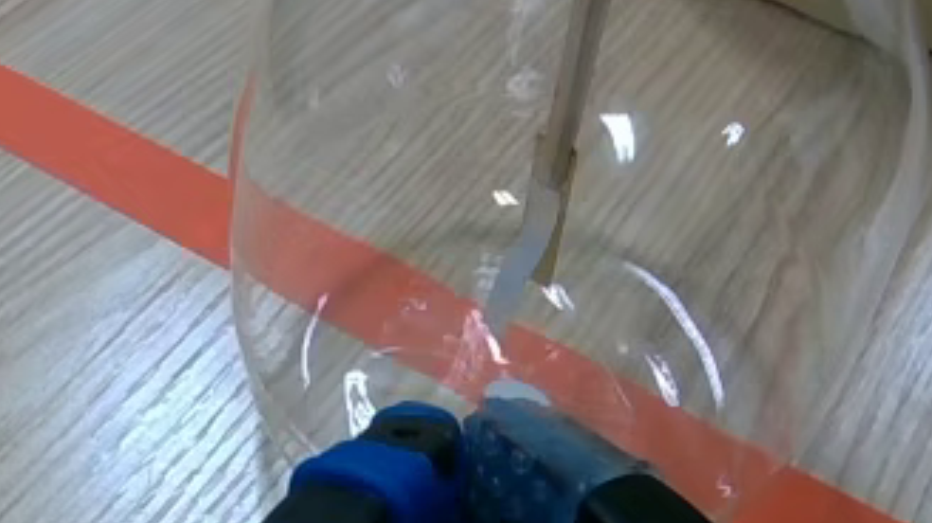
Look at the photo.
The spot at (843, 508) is 0.0 centimeters above the work surface.
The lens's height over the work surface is 15.8 centimeters.
